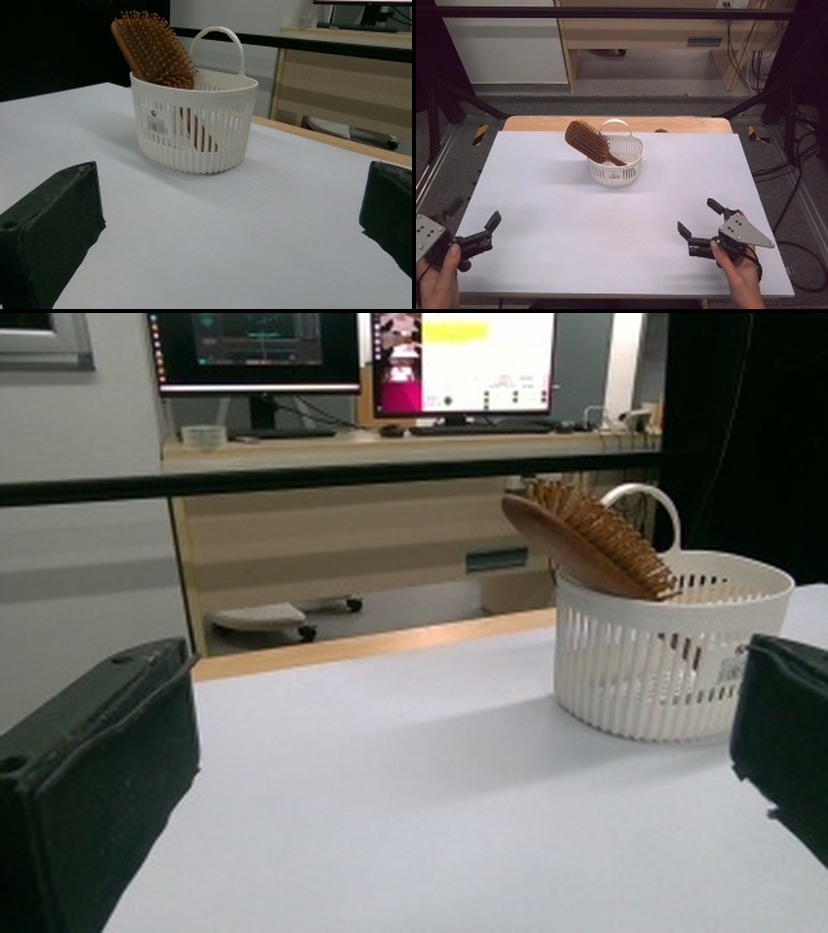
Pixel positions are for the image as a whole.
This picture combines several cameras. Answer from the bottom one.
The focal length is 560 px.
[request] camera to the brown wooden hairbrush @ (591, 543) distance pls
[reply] approximately 331 mm
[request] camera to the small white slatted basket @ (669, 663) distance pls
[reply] approximately 352 mm
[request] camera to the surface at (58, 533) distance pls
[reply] approximately 1255 mm
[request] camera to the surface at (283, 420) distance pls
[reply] approximately 2004 mm
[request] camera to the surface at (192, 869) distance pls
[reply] approximately 275 mm
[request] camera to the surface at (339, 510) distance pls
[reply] approximately 1509 mm
